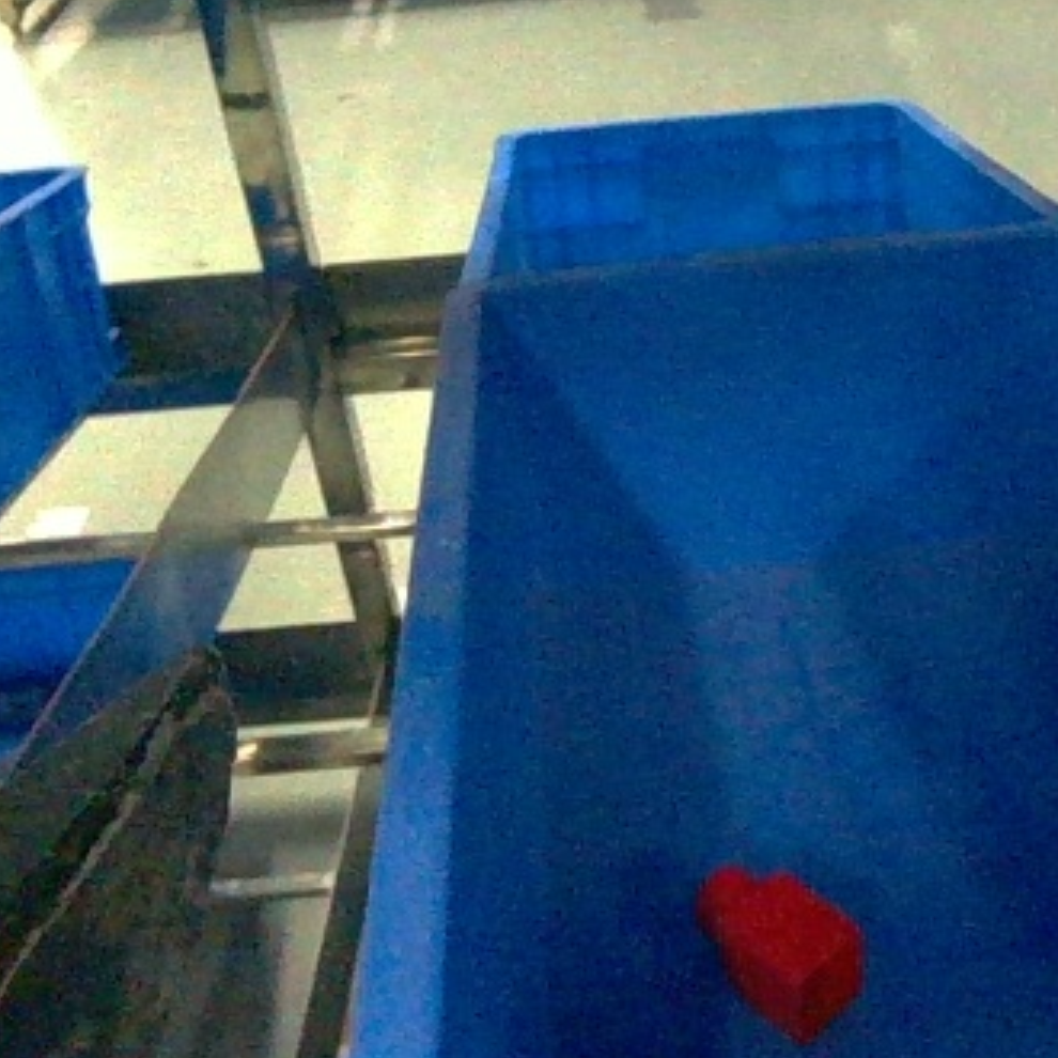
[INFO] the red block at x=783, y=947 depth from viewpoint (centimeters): 41.2
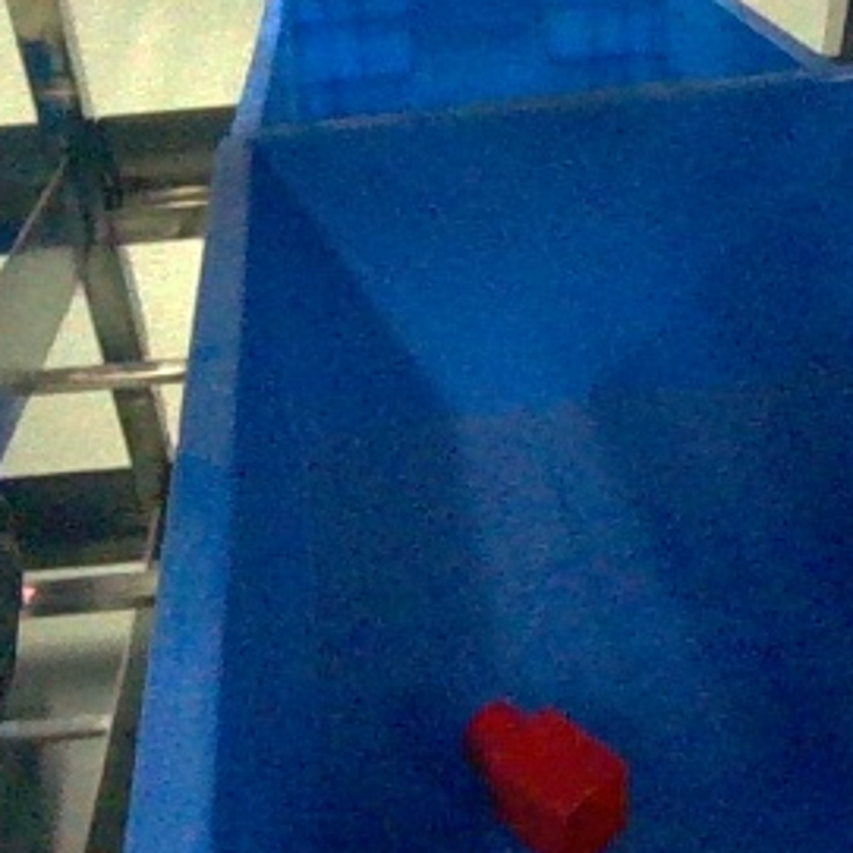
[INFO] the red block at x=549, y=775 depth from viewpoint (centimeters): 41.5
